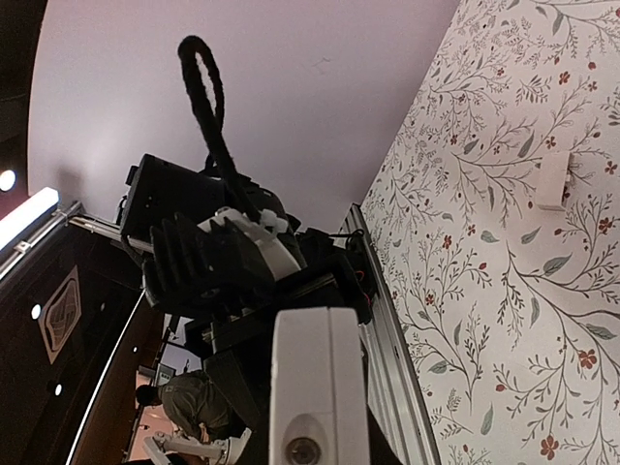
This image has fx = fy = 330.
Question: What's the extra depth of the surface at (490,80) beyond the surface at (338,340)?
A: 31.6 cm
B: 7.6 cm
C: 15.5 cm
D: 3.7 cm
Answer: A

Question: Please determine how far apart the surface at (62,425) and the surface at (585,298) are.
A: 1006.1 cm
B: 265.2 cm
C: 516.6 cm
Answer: C

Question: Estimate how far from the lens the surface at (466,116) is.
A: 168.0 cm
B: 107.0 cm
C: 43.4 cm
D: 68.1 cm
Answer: C

